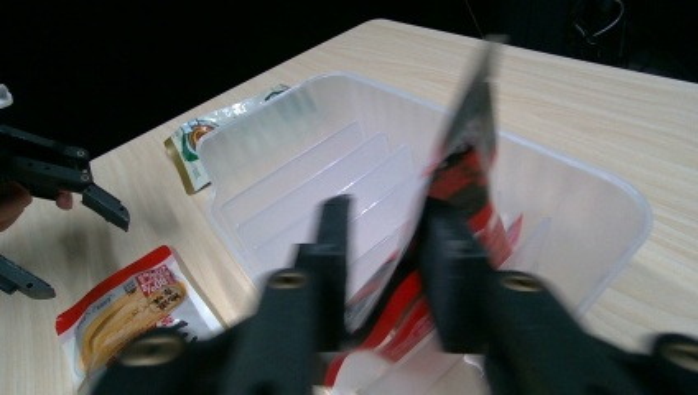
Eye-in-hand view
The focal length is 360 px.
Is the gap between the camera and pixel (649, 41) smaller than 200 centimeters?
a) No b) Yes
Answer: b
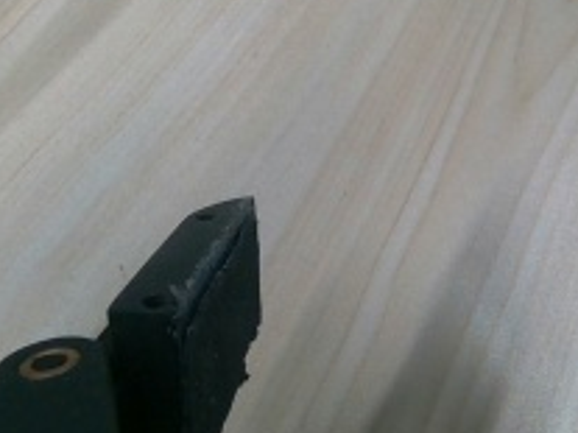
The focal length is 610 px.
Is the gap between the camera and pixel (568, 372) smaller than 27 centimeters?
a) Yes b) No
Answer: a
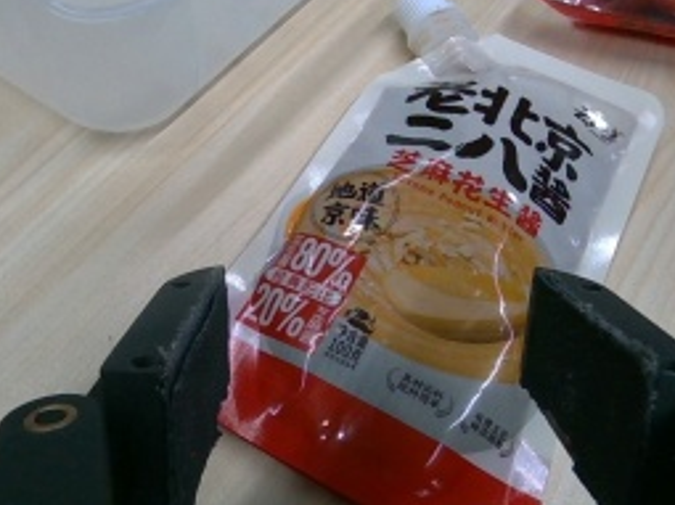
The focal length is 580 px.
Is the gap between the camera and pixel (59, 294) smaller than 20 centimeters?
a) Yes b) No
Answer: a
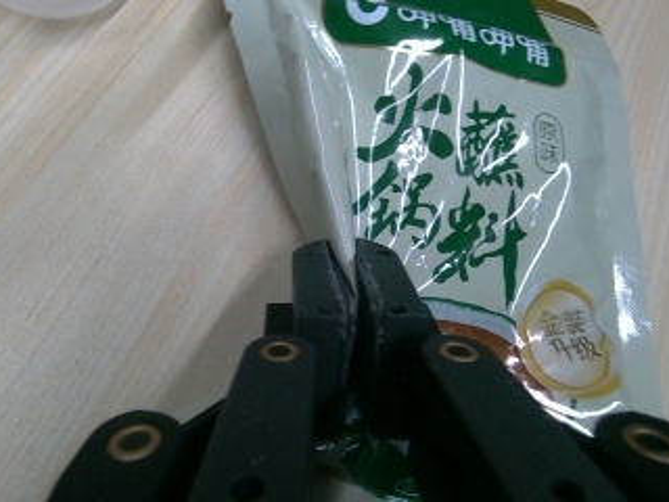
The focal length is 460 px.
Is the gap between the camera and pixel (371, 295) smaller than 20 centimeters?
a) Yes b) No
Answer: a
